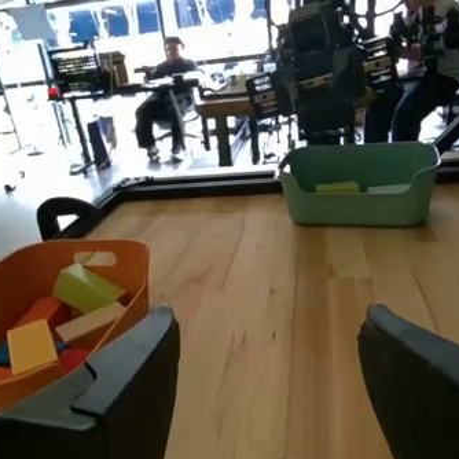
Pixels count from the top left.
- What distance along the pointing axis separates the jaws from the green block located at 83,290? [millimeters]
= 264
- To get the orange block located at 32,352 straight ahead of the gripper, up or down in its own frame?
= down
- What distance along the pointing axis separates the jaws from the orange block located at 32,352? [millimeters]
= 163
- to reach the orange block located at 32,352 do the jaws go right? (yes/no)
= No
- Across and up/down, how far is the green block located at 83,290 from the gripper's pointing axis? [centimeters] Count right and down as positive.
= (-13.9, 11.3)
